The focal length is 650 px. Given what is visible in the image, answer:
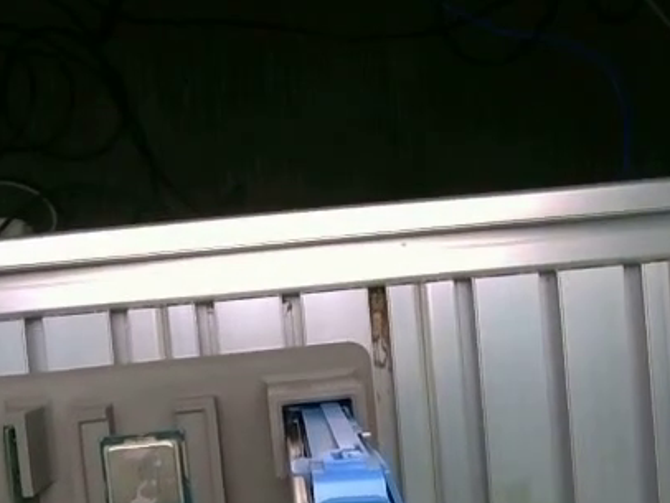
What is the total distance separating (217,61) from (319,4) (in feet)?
0.670

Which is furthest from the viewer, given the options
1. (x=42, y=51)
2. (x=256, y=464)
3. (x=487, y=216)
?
(x=42, y=51)

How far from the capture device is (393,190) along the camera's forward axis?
1.164 metres

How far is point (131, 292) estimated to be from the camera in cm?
29.4

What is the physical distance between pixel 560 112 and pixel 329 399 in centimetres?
106.7

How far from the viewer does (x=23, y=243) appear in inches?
11.44

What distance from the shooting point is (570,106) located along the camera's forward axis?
1205mm

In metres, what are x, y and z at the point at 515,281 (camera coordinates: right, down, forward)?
(0.083, 0.014, 0.311)

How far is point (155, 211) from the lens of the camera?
1123mm

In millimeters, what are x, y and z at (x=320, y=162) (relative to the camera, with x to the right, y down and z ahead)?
(-26, -153, 1155)

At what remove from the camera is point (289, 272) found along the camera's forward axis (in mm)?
302

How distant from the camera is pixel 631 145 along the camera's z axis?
1210 millimetres

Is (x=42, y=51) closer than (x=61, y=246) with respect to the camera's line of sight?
No

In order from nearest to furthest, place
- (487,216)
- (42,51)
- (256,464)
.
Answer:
(256,464) → (487,216) → (42,51)

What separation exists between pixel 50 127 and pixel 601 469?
1073 millimetres

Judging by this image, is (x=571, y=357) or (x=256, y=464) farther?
(x=571, y=357)

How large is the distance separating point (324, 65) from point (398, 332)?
3.080 feet

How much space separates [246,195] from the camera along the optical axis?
1.139 metres

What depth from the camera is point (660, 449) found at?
311 mm

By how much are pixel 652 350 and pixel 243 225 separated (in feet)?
0.656

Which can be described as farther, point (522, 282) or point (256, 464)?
point (522, 282)

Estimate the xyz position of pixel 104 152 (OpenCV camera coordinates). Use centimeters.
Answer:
(-40.1, -17.2, 112.6)

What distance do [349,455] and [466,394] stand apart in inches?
5.85
